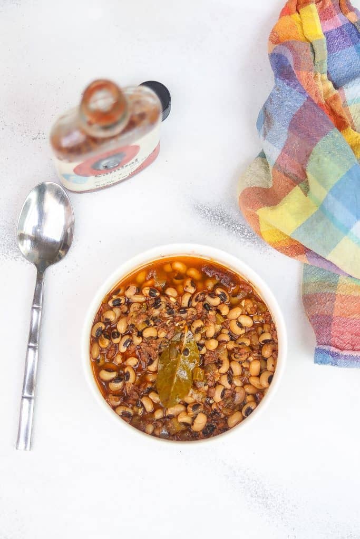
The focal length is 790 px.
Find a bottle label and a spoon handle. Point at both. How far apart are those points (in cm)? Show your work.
Bottle label: pixel (110, 164), depth: about 52.7 cm
Spoon handle: pixel (30, 369), depth: about 56.5 cm
Offset in the image plane: about 15.4 cm
Depth offset = 56.5 - 52.7 = 3.8 cm
Straight-line distance = sqrt(offset in the image plane^2 + depth offset^2) = sqrt(15.4^2 + 3.8^2) = 15.9 cm
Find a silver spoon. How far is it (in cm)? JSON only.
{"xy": [42, 252], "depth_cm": 57.4}
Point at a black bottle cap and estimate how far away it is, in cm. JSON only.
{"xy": [161, 95], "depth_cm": 57.7}
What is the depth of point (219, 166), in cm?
59.0
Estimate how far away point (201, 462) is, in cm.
57.3
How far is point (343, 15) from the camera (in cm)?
58.2
